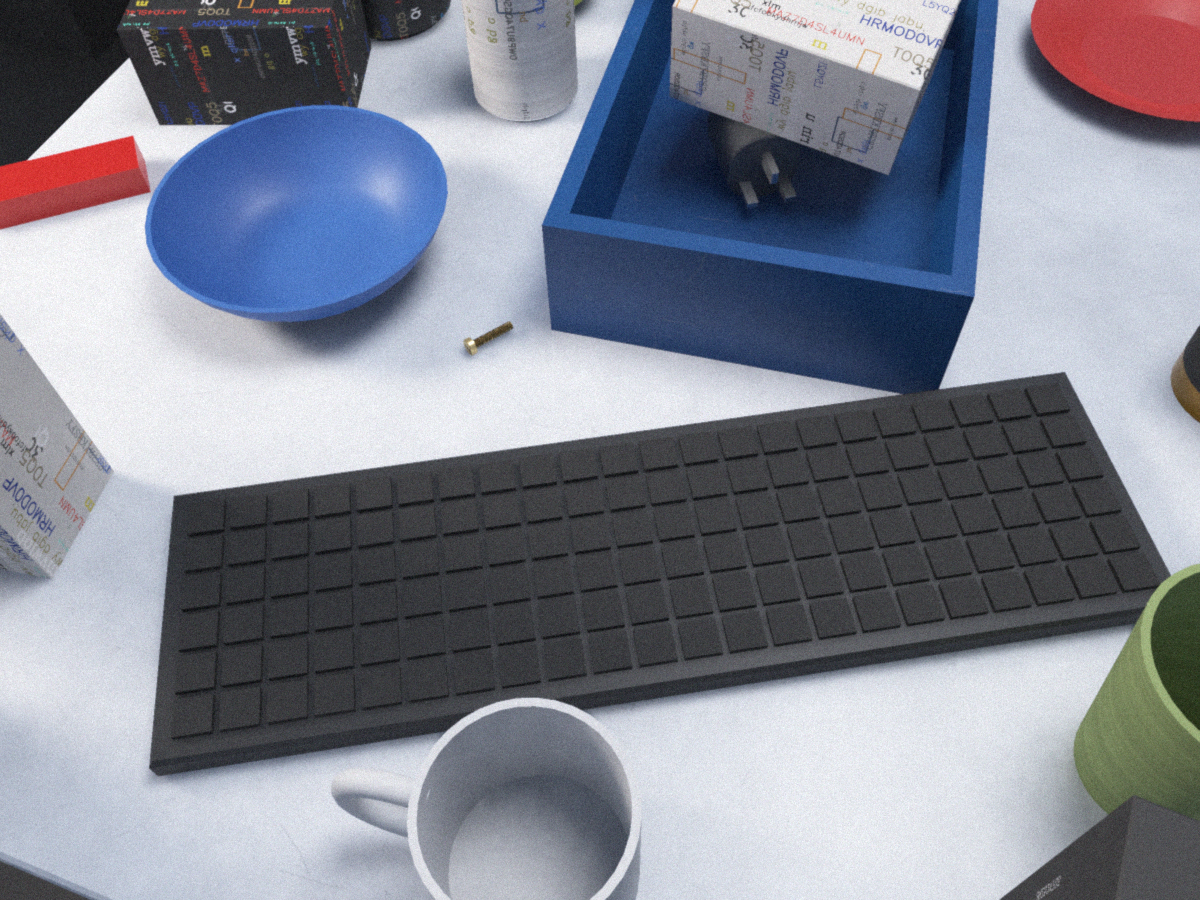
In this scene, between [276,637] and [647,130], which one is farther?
[647,130]

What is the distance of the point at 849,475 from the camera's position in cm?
49.0

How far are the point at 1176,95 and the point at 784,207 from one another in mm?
267

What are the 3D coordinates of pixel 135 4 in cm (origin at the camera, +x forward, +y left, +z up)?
(62.5, 27.4, 26.3)

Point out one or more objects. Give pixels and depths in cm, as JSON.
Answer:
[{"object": "bowl", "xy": [297, 212], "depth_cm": 61.4}, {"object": "mug", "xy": [513, 807], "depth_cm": 41.7}]

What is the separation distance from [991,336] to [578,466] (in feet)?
0.764

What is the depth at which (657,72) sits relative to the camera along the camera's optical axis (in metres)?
0.660

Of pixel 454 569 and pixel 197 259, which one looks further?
pixel 197 259

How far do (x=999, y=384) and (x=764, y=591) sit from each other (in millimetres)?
168

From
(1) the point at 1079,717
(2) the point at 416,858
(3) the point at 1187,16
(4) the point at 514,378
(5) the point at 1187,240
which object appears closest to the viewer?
(2) the point at 416,858

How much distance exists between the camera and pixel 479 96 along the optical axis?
65.9 centimetres

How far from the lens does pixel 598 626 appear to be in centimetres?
44.6

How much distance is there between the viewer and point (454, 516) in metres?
0.479

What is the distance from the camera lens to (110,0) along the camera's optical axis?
7.181 feet

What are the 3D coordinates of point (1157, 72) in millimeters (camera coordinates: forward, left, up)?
(669, -352, 238)

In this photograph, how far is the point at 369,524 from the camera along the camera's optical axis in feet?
1.567

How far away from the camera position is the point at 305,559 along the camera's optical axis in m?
0.468

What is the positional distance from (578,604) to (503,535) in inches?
1.86
